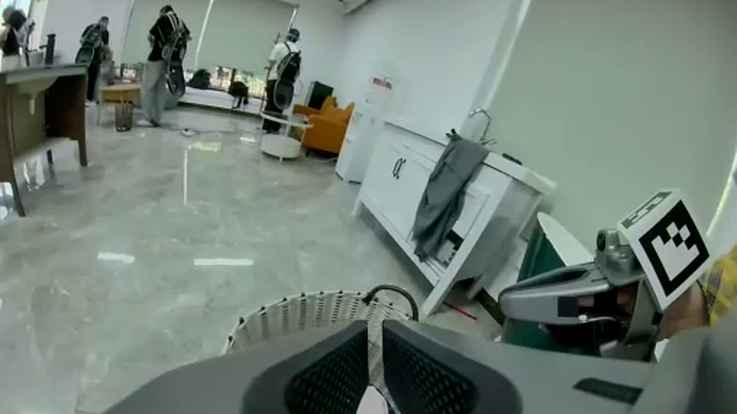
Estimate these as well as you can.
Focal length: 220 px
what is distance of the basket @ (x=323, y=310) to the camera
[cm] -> 45.7 cm.
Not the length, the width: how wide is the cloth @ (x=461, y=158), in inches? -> 7.0 in.
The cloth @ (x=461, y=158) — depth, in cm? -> 86.7 cm.
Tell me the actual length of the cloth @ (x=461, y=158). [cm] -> 57.8 cm.
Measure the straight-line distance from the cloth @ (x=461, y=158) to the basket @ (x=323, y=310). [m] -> 0.773 m.
